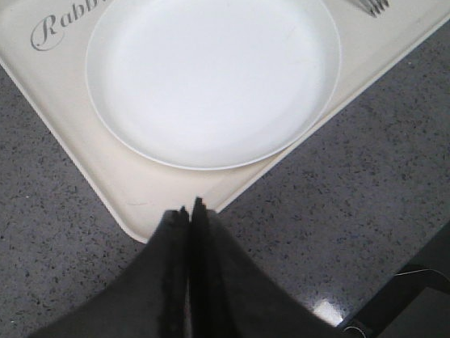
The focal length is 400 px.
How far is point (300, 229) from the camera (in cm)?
25.6
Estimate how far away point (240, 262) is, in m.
0.087
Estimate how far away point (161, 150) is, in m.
0.283
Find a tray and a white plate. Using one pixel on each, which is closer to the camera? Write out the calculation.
Tray: pixel (35, 28), depth: about 34.7 cm
White plate: pixel (212, 69), depth: about 30.9 cm
Comparison: 30.9 < 34.7
Answer: white plate
